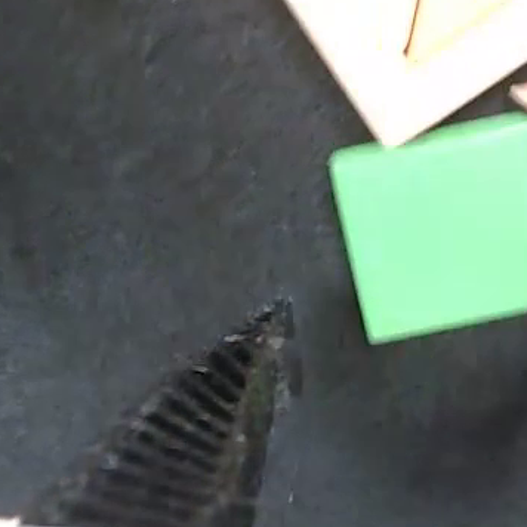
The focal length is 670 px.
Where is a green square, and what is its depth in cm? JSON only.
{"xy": [441, 210], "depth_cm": 12.4}
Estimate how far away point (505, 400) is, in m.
0.154
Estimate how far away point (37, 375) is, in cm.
14.5
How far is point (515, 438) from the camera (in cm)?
15.8
